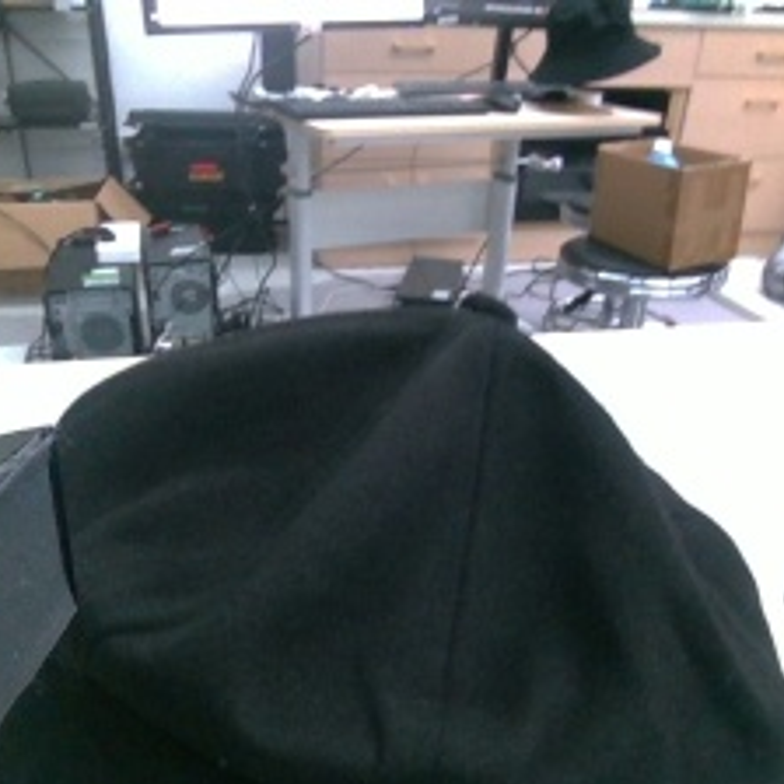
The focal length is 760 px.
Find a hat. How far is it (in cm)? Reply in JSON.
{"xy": [593, 43], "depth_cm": 157.0}
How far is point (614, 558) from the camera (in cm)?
18.9
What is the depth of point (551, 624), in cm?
18.4
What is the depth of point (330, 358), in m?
0.243
